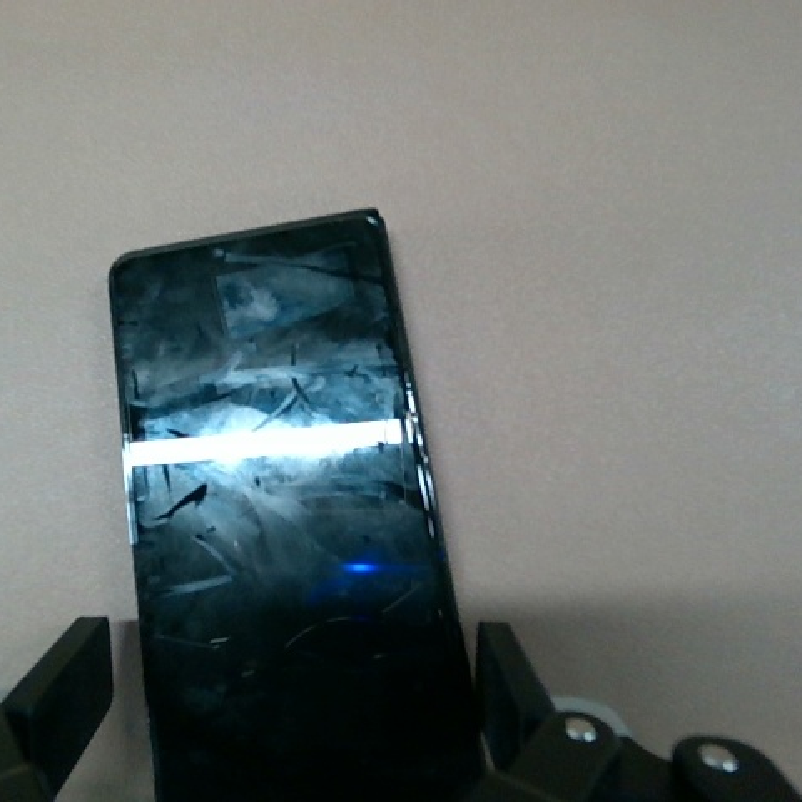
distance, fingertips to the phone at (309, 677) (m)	0.02
